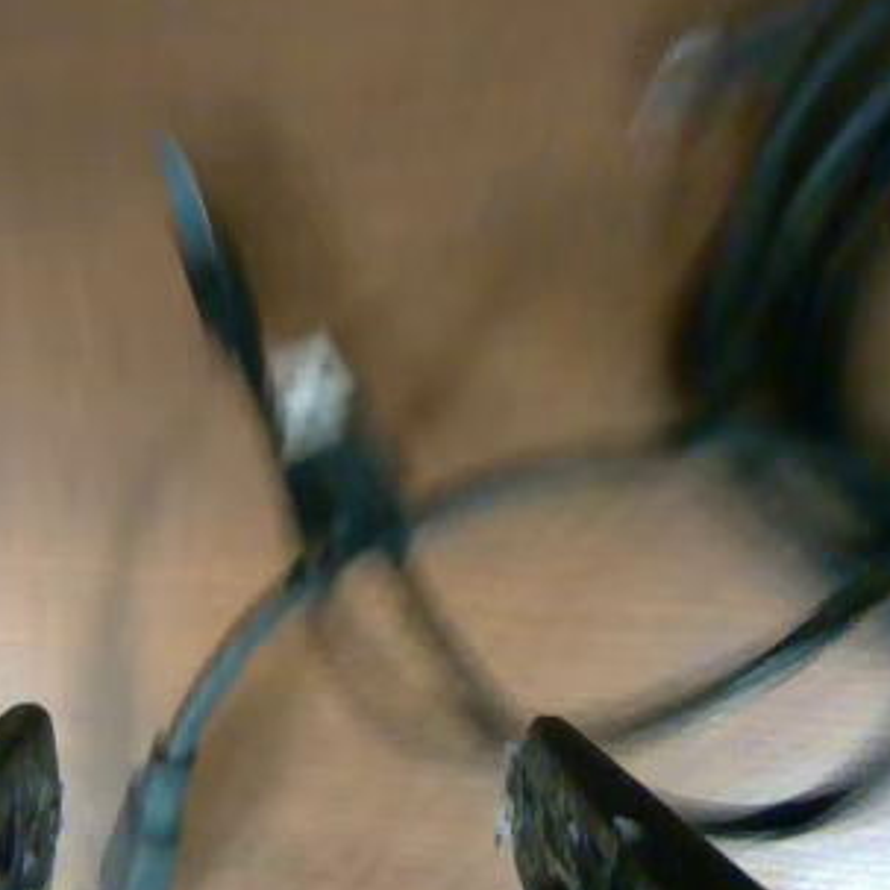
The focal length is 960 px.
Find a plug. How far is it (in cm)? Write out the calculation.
Position in the image: (145, 838)
Edges: (110, 839), (179, 856)
Size in pixels = sqrt((179 - 110)^2 + (856 - 839)^2) = 71 px
Physical size: about 1.1 cm
Distance from the camera = focal length * physical size / size in pixels = 960 * 1.1 / 71 = 14.9 cm
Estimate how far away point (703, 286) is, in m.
0.129
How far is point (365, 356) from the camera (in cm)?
13.7
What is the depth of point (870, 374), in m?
0.127
